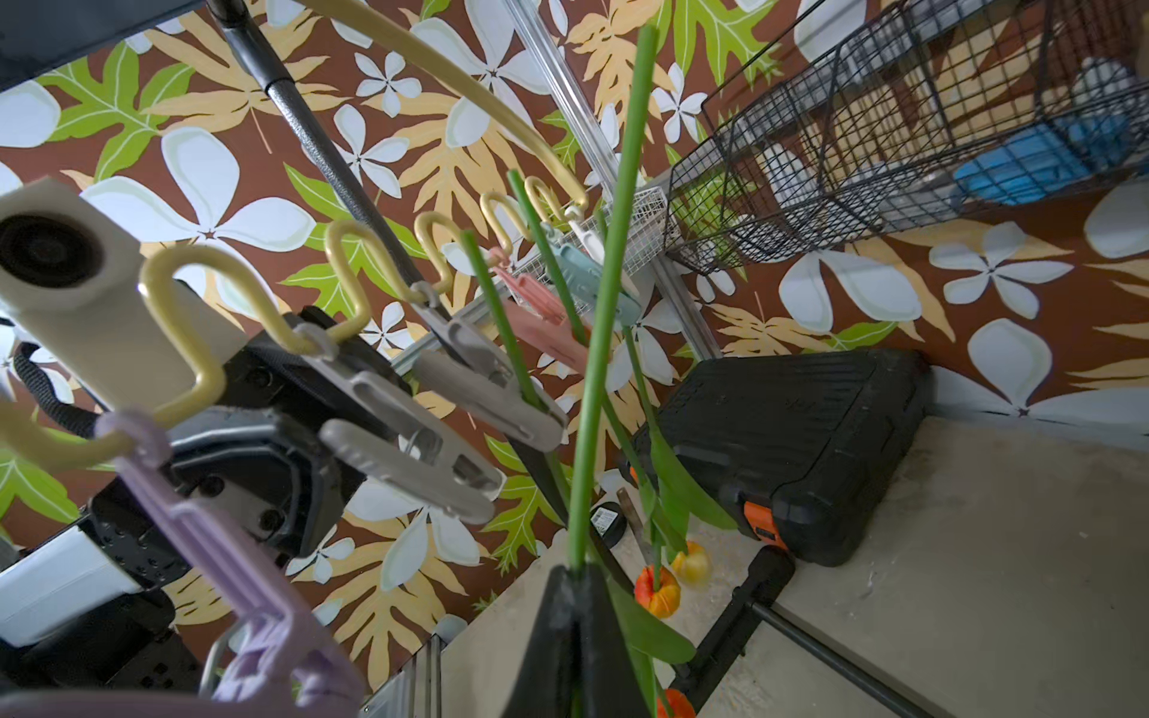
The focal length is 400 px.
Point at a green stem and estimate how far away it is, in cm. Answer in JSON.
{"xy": [644, 58], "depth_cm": 9.5}
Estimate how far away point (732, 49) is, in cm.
45.9
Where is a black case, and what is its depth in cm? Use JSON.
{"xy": [787, 432], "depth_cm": 49.2}
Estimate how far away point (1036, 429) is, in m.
0.407
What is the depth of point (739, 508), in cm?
46.4
